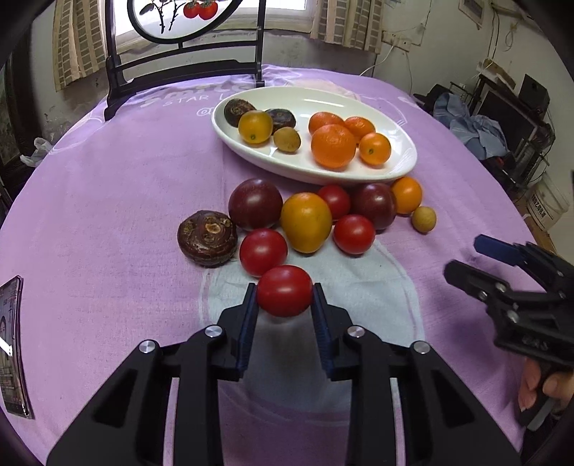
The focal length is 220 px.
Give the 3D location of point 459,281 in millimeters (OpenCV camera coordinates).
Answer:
(121, 31, 114)

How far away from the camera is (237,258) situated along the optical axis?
0.155m

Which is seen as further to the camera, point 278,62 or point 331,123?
point 278,62

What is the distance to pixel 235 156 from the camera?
22.2 centimetres

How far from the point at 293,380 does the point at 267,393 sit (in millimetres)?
18

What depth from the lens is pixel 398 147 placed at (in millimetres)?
247

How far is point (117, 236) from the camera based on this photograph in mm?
153

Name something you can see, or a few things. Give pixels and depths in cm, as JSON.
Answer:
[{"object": "small round red tomato", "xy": [285, 290], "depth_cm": 11.1}, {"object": "purple cloth", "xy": [107, 200], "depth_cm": 17.5}]

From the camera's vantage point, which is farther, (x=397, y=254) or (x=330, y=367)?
(x=397, y=254)

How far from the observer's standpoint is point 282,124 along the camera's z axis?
0.235 meters

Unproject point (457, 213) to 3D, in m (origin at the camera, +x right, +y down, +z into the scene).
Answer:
(0.213, -0.028, 0.207)

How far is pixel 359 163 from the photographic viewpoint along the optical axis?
228 millimetres

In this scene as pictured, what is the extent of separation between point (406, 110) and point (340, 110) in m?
0.213

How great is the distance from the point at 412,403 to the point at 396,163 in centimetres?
24.8

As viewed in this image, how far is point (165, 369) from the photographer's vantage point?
62 mm

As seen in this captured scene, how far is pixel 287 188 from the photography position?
0.655 feet

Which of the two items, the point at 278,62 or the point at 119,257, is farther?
the point at 278,62

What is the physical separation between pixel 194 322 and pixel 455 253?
237 mm
